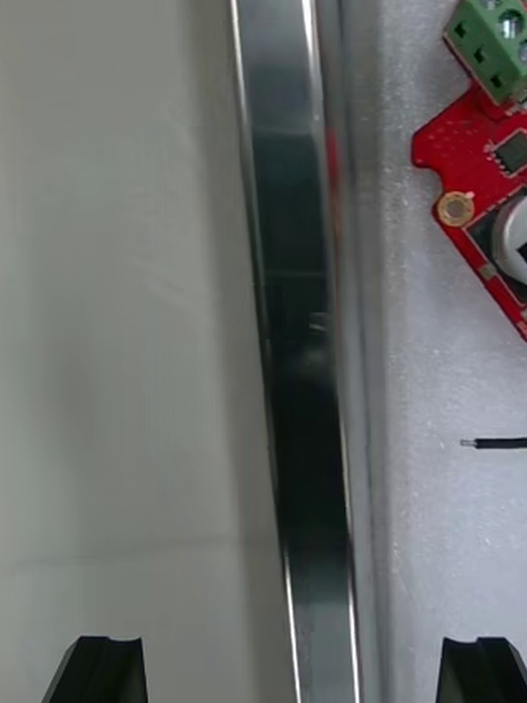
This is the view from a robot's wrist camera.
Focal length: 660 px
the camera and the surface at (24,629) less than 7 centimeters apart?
no
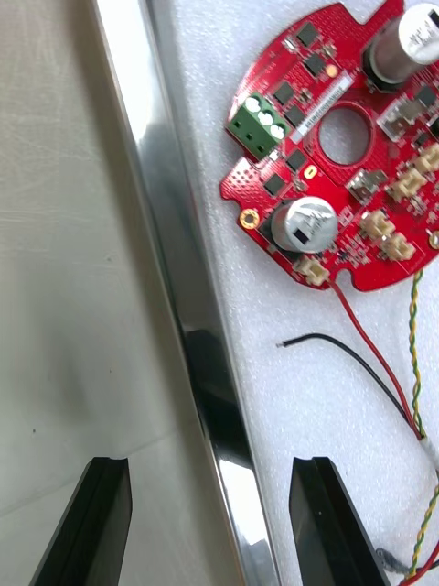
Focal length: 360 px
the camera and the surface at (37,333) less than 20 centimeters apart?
yes
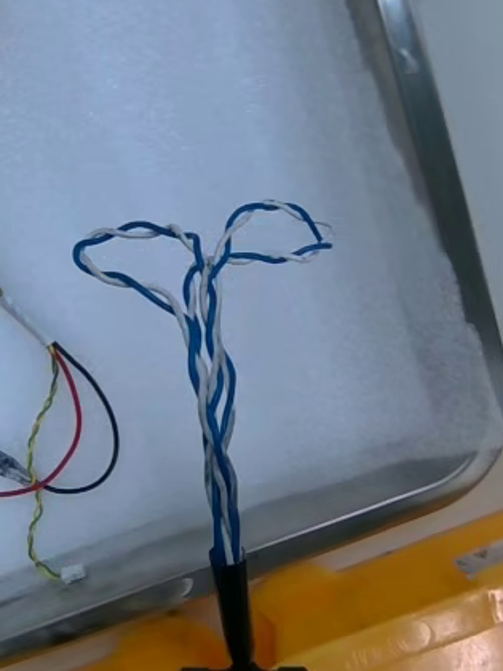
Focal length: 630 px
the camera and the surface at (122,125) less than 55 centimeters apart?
yes
